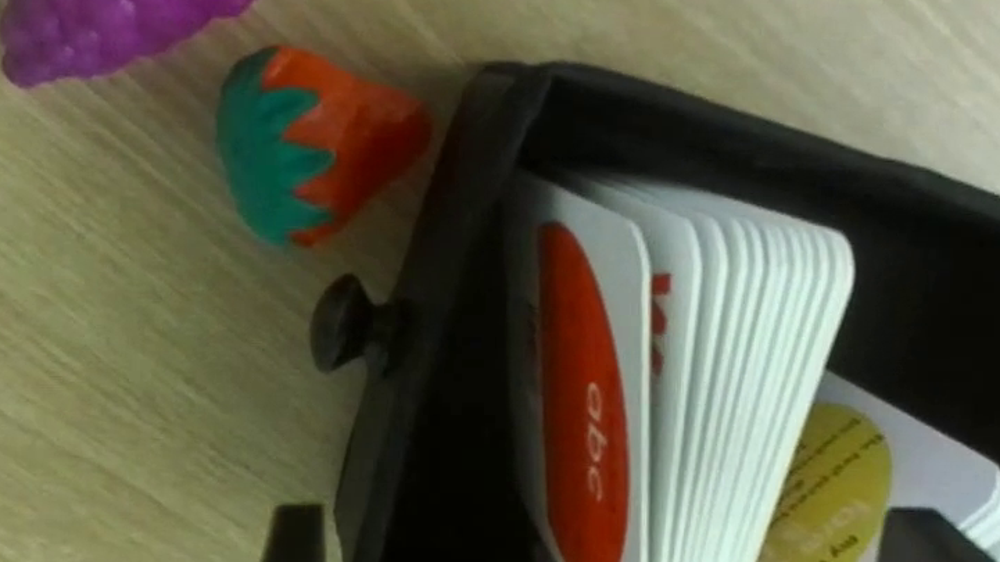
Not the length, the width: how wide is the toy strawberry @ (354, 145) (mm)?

42 mm

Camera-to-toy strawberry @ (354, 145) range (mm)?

225 mm

